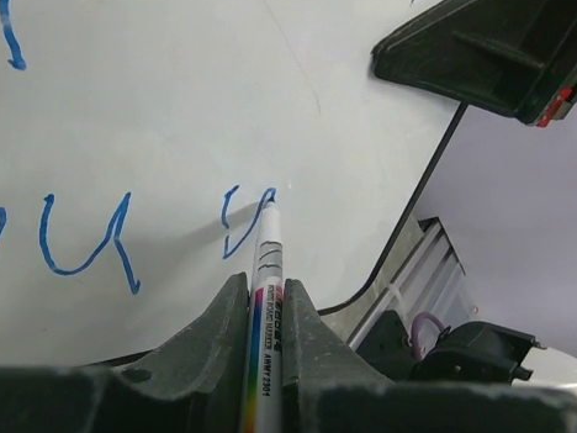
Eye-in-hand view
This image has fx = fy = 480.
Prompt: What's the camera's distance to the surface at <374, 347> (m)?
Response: 0.463 m.

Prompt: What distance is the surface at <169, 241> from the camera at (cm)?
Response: 19.2 cm.

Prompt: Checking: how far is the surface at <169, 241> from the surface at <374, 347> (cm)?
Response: 32.2 cm.

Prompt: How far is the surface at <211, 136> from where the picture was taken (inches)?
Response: 6.8 in.

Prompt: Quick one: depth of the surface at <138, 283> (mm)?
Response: 198 mm.

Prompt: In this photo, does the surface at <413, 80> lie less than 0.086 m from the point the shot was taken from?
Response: No.

